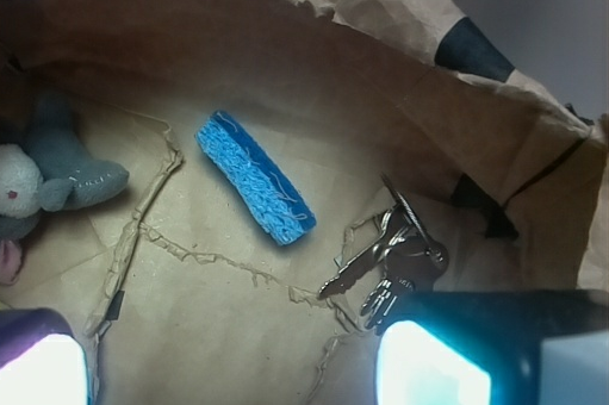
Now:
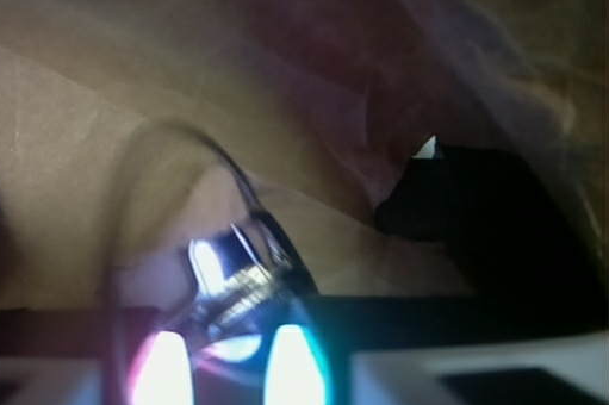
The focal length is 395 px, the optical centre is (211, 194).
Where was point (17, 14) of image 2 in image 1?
[304, 148]
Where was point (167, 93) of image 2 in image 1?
[357, 165]
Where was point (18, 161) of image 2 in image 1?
[313, 195]
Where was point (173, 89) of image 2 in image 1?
[359, 163]
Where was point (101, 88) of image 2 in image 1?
[335, 167]
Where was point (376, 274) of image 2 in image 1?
[456, 224]
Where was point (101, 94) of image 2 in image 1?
[335, 169]
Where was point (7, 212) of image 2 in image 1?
[313, 212]
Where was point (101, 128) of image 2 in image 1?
[337, 181]
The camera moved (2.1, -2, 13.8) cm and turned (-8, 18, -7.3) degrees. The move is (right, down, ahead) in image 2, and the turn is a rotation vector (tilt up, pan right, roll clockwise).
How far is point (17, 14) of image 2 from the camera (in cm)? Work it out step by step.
In image 1: (304, 148)
Lens distortion: too large to triangulate
Depth ~ 6.5 cm
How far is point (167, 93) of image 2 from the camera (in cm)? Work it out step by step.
In image 1: (357, 165)
Lens distortion: small
With the camera's turn undone = (357, 165) rotated by (8, -18, 7.3) degrees = (234, 122)
Shift in x = 234 - 167 = 67 px
Pixels from centre = 234 - 211 = 23 px
Depth = (focal length * move right - pixels from centre * move ahead) / shift = (395 * 2.1 - 23 * 13.8) / 67 = (829.5 - 317.4) / 67 = 512.1 / 67 = 7.6 cm
